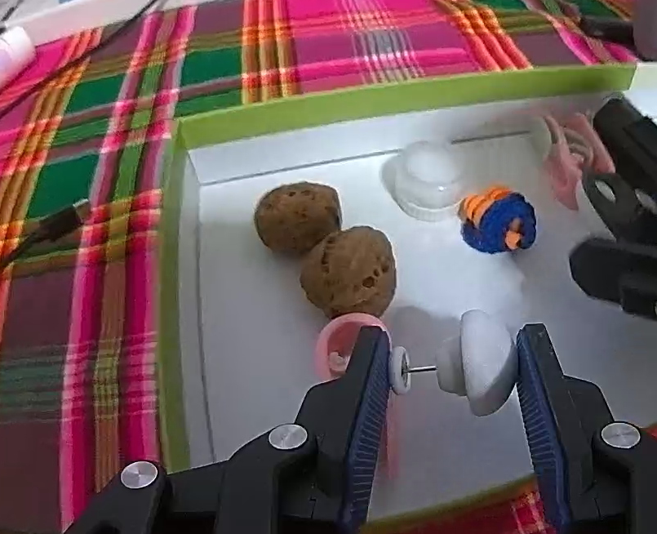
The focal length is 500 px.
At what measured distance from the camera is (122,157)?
8.83 inches

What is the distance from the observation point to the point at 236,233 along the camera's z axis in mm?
188

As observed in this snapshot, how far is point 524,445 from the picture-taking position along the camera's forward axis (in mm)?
133

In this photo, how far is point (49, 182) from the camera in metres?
0.220

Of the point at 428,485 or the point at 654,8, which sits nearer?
the point at 428,485

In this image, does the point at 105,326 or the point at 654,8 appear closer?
the point at 105,326

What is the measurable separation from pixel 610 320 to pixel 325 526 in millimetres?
127

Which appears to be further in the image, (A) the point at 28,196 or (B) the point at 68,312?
(A) the point at 28,196

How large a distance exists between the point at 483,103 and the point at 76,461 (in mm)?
205

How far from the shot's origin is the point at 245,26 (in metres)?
0.292

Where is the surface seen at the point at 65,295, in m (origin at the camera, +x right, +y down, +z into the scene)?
(-0.106, 0.013, 0.181)

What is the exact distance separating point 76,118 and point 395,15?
8.07 inches

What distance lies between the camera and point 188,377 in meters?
0.138

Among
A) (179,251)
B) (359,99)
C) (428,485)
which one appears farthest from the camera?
(359,99)

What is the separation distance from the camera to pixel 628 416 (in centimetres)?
13.1

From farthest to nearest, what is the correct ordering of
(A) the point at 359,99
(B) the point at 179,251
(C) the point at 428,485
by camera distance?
1. (A) the point at 359,99
2. (B) the point at 179,251
3. (C) the point at 428,485

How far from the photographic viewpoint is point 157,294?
0.132 m

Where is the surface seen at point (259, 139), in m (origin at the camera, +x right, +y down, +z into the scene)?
(-0.028, -0.048, 0.190)

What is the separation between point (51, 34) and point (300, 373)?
0.331 m

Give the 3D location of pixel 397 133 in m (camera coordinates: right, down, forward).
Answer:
(0.027, -0.054, 0.197)

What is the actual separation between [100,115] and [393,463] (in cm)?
22.7

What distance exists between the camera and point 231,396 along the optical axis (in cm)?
15.2

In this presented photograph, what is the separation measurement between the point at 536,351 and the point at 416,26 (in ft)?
0.791
